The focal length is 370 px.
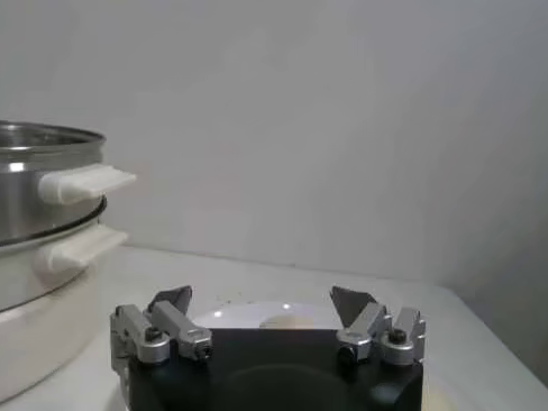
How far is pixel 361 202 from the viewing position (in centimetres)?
64.7

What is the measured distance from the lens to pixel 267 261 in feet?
2.222

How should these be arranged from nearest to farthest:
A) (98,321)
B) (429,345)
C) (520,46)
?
1. (98,321)
2. (429,345)
3. (520,46)

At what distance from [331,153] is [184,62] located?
28.5 cm

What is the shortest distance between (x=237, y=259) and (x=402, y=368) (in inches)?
21.37

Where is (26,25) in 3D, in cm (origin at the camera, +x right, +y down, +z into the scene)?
(-42.6, -31.0, 60.8)

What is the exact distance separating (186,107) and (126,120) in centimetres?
11.2

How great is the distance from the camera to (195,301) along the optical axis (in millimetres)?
506

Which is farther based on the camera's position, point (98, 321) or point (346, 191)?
point (346, 191)

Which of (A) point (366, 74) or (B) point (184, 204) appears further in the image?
(B) point (184, 204)

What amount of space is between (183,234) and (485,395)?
49.5cm

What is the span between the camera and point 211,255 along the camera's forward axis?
677 millimetres

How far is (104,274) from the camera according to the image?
0.553 m

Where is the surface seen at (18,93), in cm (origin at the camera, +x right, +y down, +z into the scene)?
(-46.0, -20.1, 63.5)

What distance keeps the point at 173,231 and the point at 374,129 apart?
1.281 ft

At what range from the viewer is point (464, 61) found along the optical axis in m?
0.588

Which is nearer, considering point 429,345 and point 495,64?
point 429,345

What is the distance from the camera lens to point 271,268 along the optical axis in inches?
25.83

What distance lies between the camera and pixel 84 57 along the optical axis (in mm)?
613

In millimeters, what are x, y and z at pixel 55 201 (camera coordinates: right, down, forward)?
(-175, -3, 284)

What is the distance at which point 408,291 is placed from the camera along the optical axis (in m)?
0.641

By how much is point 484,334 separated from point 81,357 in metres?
0.517

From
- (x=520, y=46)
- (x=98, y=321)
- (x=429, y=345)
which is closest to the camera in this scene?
(x=98, y=321)
